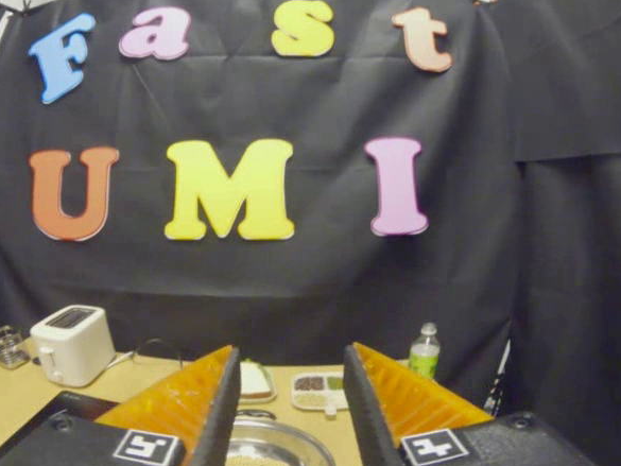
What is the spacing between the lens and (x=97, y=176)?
2.708 ft

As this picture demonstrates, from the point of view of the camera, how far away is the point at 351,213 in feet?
3.105

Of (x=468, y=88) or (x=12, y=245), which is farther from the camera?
(x=468, y=88)

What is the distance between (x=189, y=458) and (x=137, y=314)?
953 mm

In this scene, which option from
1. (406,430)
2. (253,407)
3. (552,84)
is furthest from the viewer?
(552,84)

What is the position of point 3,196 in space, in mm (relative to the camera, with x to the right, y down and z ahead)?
(-953, -114, 734)

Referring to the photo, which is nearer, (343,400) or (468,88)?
(343,400)

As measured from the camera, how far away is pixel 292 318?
0.941m

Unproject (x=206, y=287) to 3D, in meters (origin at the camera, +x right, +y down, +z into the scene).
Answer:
(-0.286, 0.173, 0.902)

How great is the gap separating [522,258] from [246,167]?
906 mm

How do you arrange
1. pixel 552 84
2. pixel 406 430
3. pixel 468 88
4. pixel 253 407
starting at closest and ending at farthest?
pixel 406 430, pixel 253 407, pixel 552 84, pixel 468 88

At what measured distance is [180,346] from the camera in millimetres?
897

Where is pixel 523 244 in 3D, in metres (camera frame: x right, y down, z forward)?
(0.679, 0.050, 0.930)

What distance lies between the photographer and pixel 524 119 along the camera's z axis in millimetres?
879

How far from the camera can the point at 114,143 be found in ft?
2.750

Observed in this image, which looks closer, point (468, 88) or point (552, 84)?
point (552, 84)

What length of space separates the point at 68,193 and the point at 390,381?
3.376ft

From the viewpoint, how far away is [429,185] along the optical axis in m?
0.951

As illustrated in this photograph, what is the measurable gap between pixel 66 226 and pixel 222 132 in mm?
564

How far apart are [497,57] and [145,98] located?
1.225 meters

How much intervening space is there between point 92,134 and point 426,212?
102.7 cm

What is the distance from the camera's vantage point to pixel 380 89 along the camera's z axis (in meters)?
0.955

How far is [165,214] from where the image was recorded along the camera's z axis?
881 millimetres
